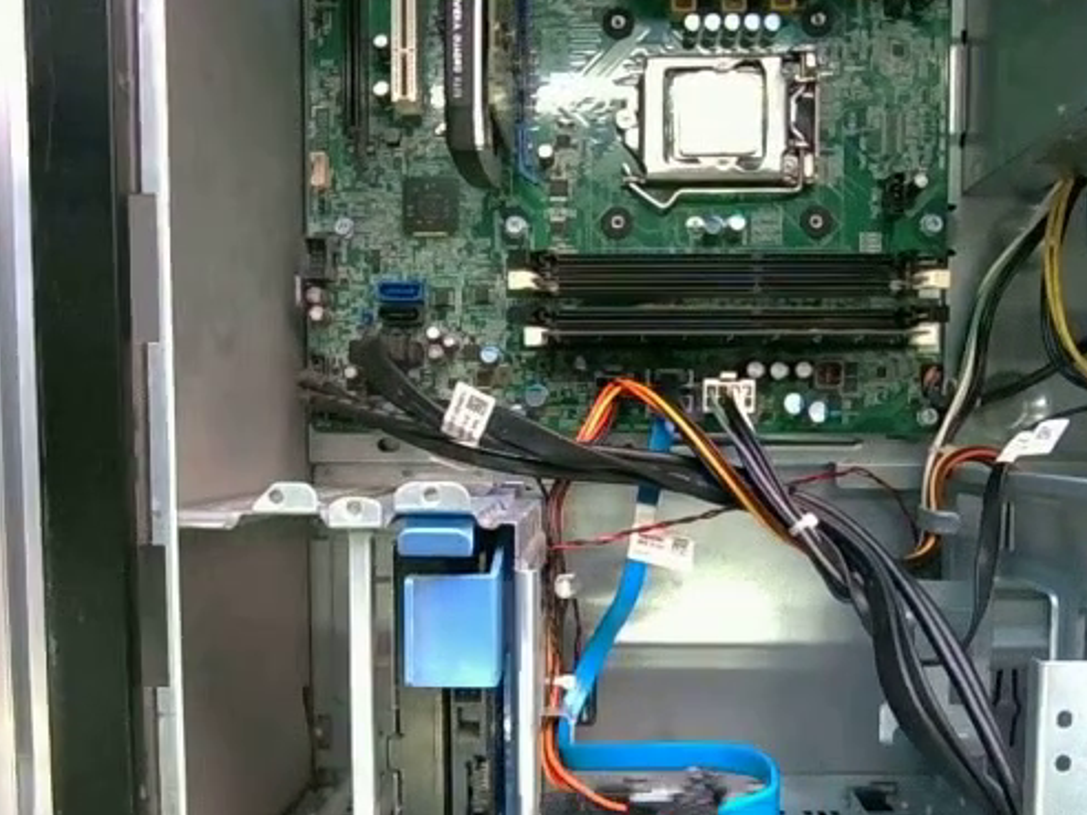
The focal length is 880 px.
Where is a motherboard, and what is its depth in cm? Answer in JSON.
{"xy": [657, 164], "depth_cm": 32.5}
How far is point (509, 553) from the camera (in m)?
0.21
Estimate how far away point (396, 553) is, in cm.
20.3
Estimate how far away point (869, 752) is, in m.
0.36
